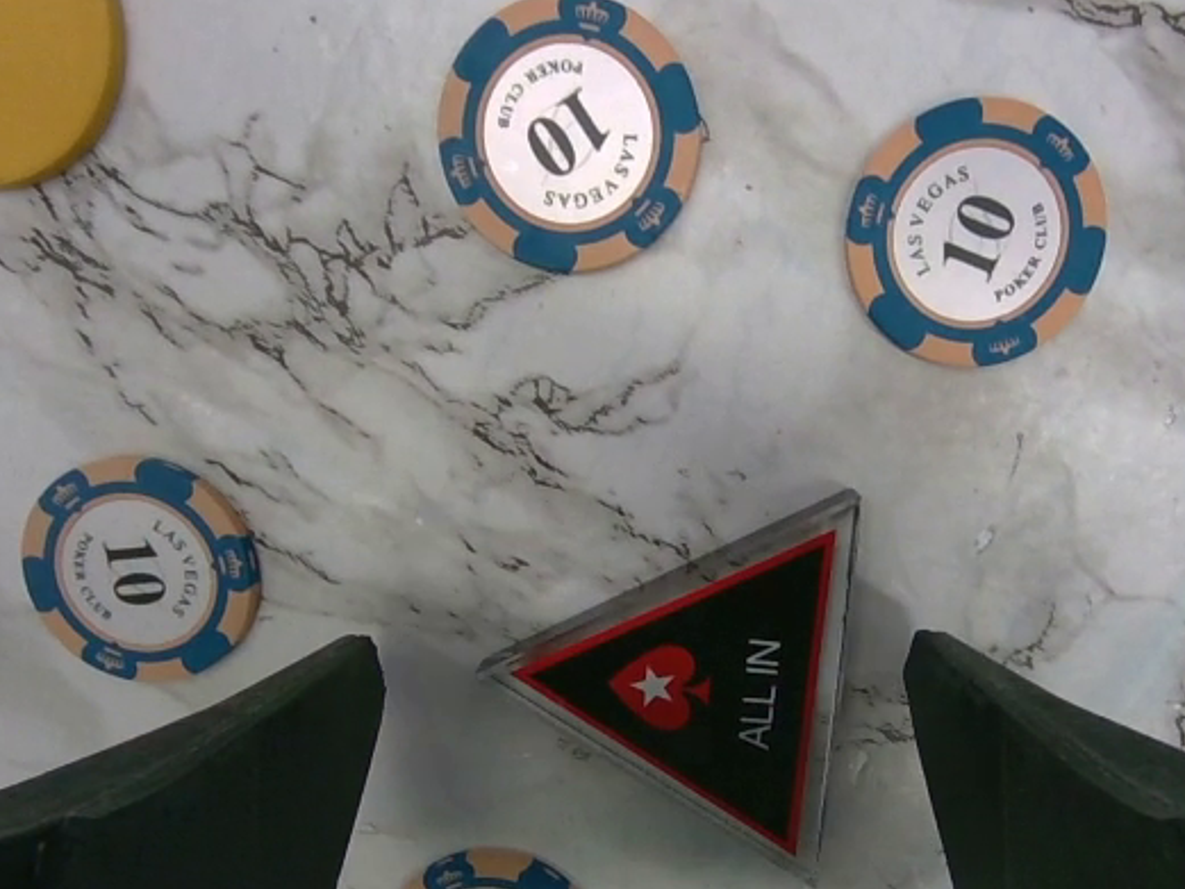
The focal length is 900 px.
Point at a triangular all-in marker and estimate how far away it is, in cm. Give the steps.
Position in the image: (701, 676)
Opposite edges: (644, 775), (810, 508)
Span in the image = √((810 - 644)² + (775 - 508)²) = 314 px
Real span ≈ 5.4 cm
Depth = focal length · real span / span in the image = 900 · 5.4 / 314 = 15.5 cm
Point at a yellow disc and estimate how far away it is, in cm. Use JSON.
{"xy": [32, 55], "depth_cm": 13.4}
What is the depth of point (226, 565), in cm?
15.2
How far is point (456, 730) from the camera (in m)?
0.160
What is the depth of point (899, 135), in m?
0.136
